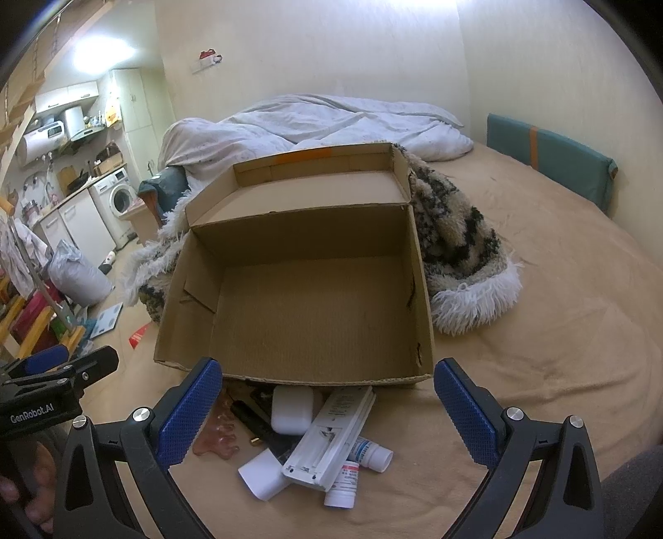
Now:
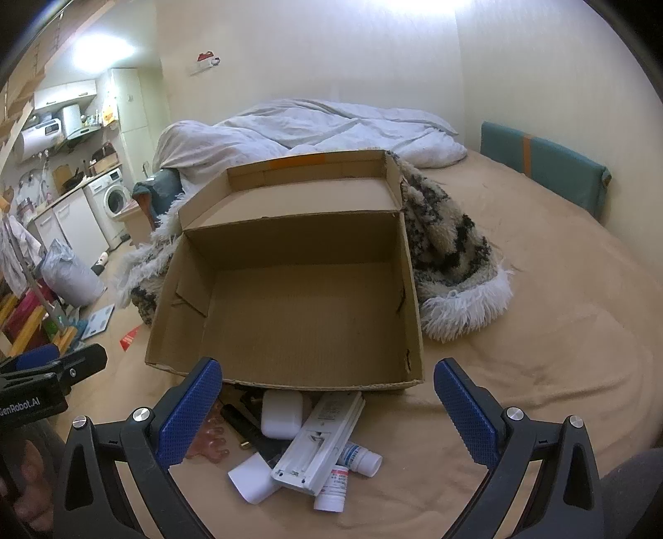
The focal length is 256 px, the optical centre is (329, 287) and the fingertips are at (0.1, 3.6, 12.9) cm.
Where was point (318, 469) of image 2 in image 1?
[329, 465]
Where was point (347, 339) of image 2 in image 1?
[358, 334]
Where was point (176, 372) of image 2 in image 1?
[185, 369]
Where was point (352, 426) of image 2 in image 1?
[363, 421]
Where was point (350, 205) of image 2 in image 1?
[358, 198]
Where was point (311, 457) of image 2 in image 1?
[322, 453]
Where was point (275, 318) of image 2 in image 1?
[284, 313]
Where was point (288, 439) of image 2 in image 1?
[299, 434]
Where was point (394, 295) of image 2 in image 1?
[404, 289]
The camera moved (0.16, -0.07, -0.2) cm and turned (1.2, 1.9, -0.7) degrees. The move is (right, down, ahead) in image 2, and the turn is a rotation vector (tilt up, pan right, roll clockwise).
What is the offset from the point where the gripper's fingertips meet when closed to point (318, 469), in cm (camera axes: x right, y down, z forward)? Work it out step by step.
Same point in image 1: (329, 465)
Lens distortion: too large to triangulate
Depth by eye ≈ 17.0 cm
Right of the camera ≈ -0.9 cm
Down from the camera ≈ 14.8 cm
Offset = (right, down, depth) − fingertips = (-0.9, 14.8, 17.0) − (0.1, 3.6, 12.9) = (-1.0, 11.2, 4.1) cm
Between the fingers? no
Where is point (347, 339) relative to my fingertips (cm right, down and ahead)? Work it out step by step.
Same point in image 1: (358, 334)
Lens distortion: small
Without the rotation = (358, 334) rotated by (-1.2, -1.9, 0.7) degrees = (349, 340)
Shift in x = 349 − 347 = 2 px, too small to triangulate
Depth by eye ≈ 30.5 cm
Right of the camera = (x − centre x) × depth ÷ focal length = (347 − 329) × 30.5 ÷ 256 = 2.1 cm
Down from the camera = (y − centre y) × depth ÷ focal length = (339 − 287) × 30.5 ÷ 256 = 6.2 cm
Offset = (right, down, depth) − fingertips = (2.1, 6.2, 30.5) − (0.1, 3.6, 12.9) = (2.0, 2.6, 17.6) cm
Between the fingers? no
